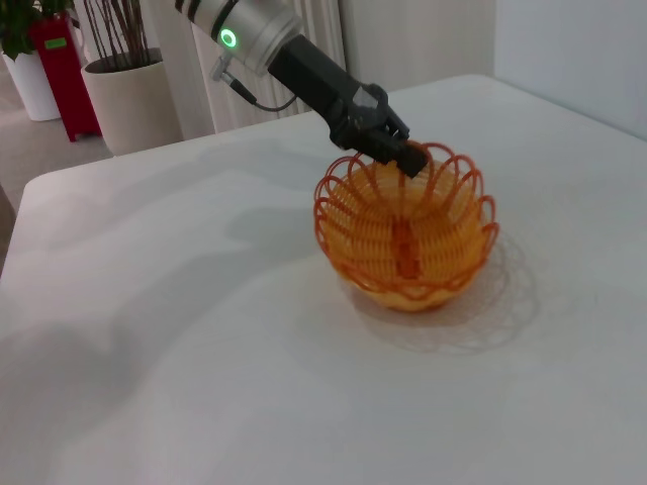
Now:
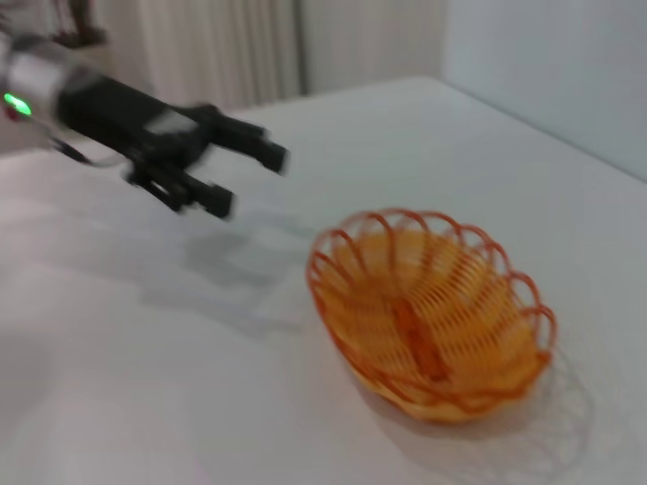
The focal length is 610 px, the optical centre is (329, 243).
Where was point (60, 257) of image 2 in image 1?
[137, 254]
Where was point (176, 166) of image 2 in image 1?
moved
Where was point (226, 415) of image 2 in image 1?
[300, 391]
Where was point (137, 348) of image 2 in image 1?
[213, 332]
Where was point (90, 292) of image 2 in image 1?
[167, 284]
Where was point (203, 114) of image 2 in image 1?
moved
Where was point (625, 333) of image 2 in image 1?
out of view
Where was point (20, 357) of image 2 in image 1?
[106, 342]
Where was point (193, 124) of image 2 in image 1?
moved
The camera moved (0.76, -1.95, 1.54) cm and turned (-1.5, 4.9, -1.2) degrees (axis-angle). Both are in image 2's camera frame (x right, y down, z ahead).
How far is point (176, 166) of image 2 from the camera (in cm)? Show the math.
Match in image 1: it moved, so can't triangulate
Depth by eye ≈ 38.9 cm
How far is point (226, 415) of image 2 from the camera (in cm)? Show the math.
Match in image 1: (300, 391)
Lens distortion: small
Corrected for the turn = (300, 391) rotated by (1.5, -4.9, 1.2) degrees = (245, 374)
Shift in y = 374 - 415 = -41 px
Pixels from centre = 374 - 243 = 131 px
Depth = (focal length × move down - pixels from centre × move ahead) / shift = (610 × (-1.95) - 131 × 1.54) / (-41) = (-1189.5 - 201.74) / (-41) = -1391.24 / (-41) = 33.9 cm
